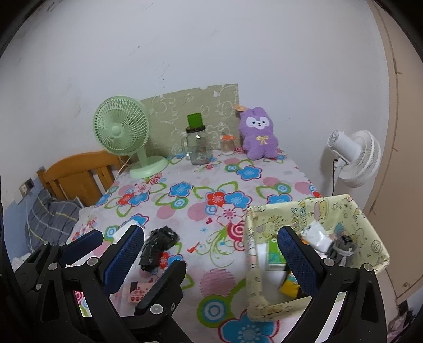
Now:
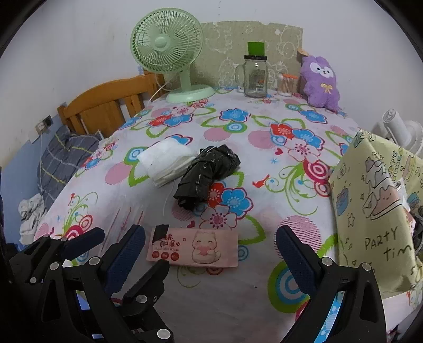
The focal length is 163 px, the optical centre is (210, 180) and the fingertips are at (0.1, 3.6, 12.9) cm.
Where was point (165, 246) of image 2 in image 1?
[136, 293]
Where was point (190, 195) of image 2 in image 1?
[146, 264]
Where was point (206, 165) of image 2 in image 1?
[153, 245]
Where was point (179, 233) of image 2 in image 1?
[144, 286]
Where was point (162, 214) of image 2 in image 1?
[133, 275]
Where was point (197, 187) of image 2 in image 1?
[150, 259]
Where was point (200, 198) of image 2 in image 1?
[153, 265]
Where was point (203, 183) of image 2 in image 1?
[153, 255]
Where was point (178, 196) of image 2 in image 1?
[141, 264]
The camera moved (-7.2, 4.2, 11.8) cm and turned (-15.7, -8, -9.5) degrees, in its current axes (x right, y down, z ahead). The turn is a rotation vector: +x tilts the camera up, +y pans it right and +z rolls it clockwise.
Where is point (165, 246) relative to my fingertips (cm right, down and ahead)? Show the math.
Same point in image 1: (136, 293)
Lens distortion: too large to triangulate
Depth by eye ≈ 15.3 cm
Right of the camera ≈ -4.6 cm
Down from the camera ≈ 6.7 cm
Offset = (right, down, depth) - fingertips = (-4.6, 6.7, 15.3) - (0.1, 3.6, 12.9) = (-4.7, 3.1, 2.4) cm
Between the fingers? no
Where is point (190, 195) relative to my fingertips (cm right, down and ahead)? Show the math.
Same point in image 1: (146, 264)
Lens distortion: too large to triangulate
Depth by eye ≈ 17.6 cm
Right of the camera = (x - centre x) * depth / focal length = (190 - 210) * 17.6 / 163 = -2.2 cm
Down from the camera = (y - centre y) * depth / focal length = (195 - 180) * 17.6 / 163 = 1.6 cm
Offset = (right, down, depth) - fingertips = (-2.2, 1.6, 17.6) - (0.1, 3.6, 12.9) = (-2.3, -2.0, 4.7) cm
Between the fingers? no
